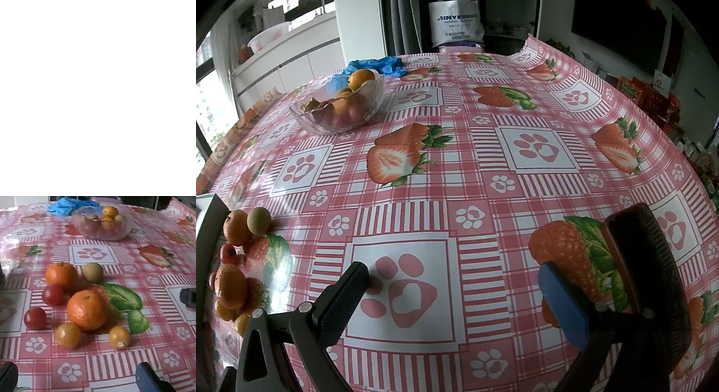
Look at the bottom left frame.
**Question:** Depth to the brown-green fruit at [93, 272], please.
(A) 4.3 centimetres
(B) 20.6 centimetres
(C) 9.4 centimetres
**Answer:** (B)

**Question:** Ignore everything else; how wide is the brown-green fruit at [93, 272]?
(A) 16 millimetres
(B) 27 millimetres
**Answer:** (B)

